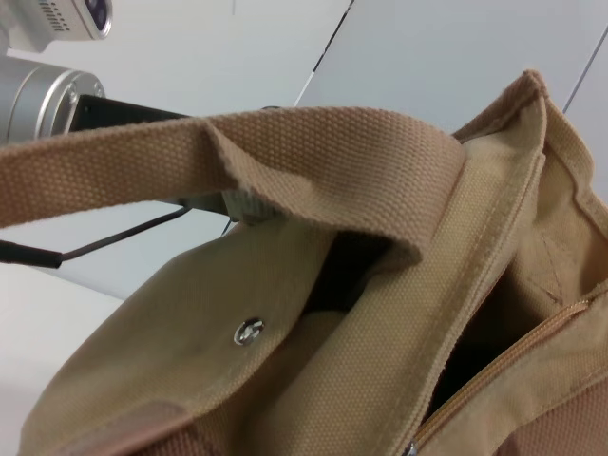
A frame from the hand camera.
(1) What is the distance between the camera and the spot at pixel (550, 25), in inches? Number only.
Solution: 25.6
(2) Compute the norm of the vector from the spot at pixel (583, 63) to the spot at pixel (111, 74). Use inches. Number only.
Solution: 20.9
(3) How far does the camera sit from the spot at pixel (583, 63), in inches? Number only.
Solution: 24.2
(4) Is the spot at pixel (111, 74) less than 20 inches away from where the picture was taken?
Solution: no
